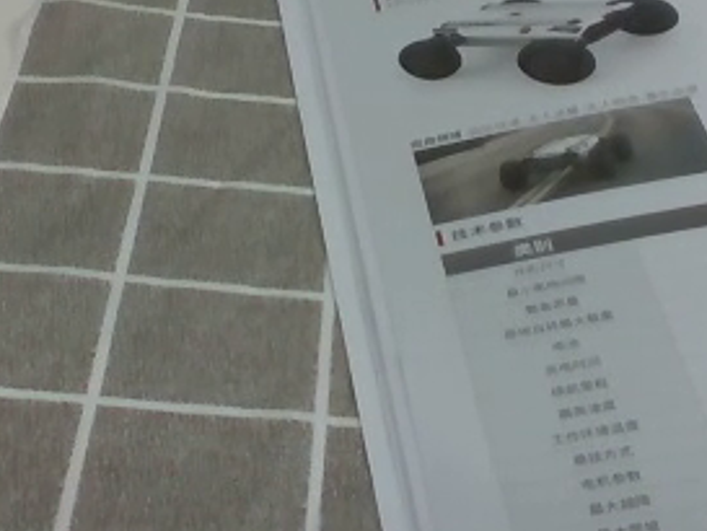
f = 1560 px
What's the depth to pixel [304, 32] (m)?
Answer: Around 0.452m
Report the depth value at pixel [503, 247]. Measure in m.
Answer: Around 0.378m
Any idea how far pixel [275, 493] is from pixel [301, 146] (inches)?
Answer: Around 4.8in
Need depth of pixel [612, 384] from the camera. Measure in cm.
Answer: Around 33.6cm
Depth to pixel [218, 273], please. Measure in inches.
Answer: Around 14.5in
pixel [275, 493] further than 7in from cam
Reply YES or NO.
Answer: YES
